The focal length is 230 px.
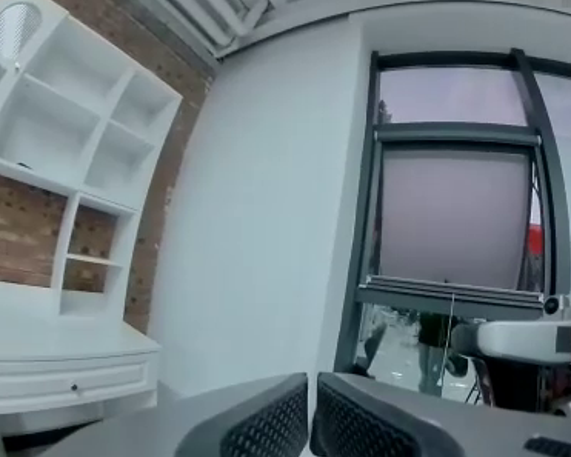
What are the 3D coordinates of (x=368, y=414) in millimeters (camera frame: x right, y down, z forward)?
(29, 67, 64)

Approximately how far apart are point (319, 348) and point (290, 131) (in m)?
1.003

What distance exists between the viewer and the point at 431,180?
42.06 inches

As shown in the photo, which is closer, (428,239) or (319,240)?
(319,240)

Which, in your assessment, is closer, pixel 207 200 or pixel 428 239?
pixel 428 239

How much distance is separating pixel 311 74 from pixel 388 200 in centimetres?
83.0

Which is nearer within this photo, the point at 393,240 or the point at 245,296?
the point at 245,296

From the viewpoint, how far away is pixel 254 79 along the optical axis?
1.484 metres

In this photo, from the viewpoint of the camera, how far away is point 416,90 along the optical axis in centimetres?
124.4

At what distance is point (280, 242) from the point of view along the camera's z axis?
974 mm

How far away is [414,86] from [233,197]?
1.311 metres

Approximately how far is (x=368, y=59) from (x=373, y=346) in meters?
1.753

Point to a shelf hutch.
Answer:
(10, 333)

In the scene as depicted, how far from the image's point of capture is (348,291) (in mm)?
1000

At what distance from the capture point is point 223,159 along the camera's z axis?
4.434 feet

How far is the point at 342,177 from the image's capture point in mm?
916

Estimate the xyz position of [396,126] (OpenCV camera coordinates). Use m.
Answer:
(0.574, -0.560, 1.126)

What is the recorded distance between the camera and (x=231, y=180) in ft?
4.115
